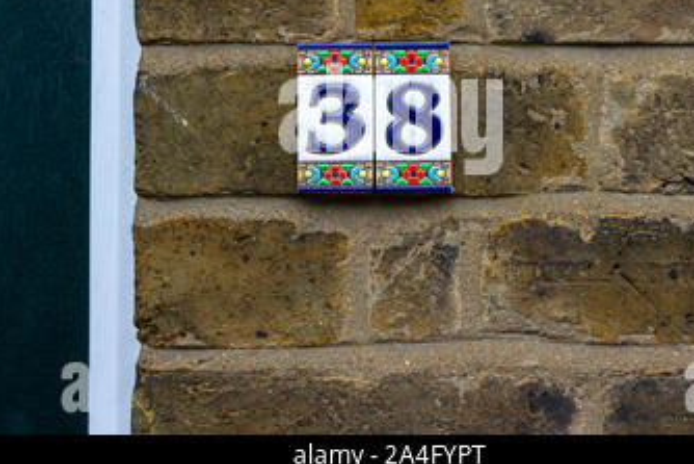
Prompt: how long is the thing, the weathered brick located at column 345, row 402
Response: 0.217 m or so.

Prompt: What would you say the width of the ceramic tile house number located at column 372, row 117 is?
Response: Looks like 0.075 m.

